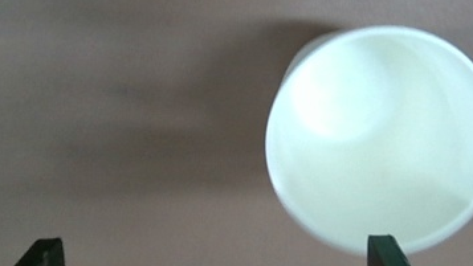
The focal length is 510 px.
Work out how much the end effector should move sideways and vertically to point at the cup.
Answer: 2.9 inches right / 0.5 inches up
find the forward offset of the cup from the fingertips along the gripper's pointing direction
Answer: 2.8 inches
